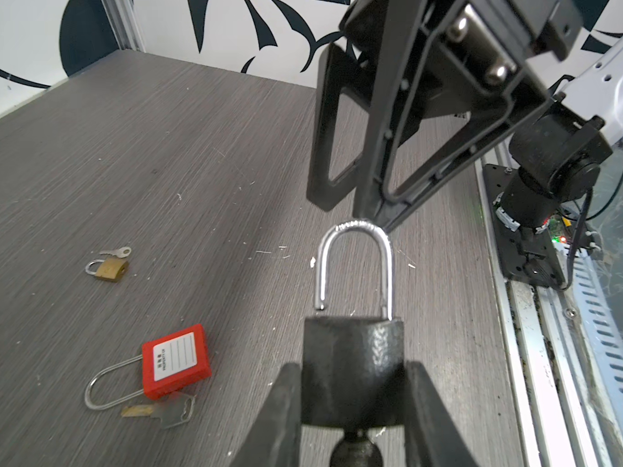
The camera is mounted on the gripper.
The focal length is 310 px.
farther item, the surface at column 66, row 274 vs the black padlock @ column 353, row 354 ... the surface at column 66, row 274
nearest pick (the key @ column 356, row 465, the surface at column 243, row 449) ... the surface at column 243, row 449
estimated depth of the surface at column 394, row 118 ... 104 mm
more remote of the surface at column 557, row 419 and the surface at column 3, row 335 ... the surface at column 3, row 335
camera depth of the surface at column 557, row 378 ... 280 mm
